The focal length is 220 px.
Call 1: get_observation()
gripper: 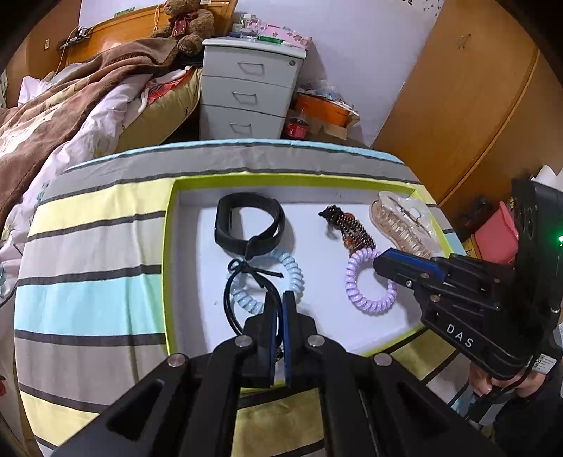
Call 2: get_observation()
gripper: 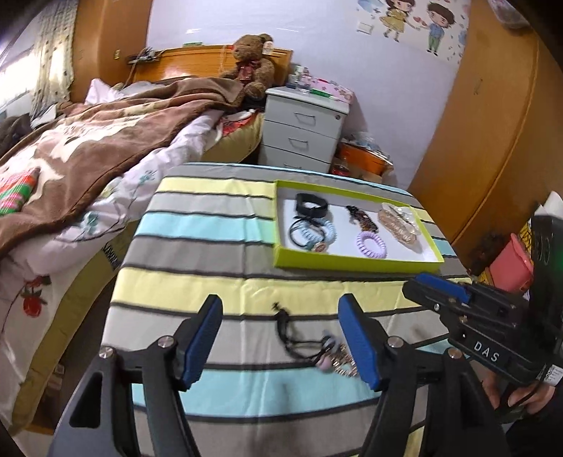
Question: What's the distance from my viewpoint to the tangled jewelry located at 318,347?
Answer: Around 19.8cm.

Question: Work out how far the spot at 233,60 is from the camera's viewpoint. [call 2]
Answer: Close to 118.3cm.

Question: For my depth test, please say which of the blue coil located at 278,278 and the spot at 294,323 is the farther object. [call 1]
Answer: The blue coil located at 278,278 is further away.

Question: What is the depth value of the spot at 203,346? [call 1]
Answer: That's 12.2cm.

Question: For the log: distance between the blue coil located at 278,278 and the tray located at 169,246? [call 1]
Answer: Close to 8.1cm.

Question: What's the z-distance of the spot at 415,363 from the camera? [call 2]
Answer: The depth is 6.1cm.

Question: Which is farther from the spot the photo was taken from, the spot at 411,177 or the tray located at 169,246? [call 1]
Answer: It's the spot at 411,177.

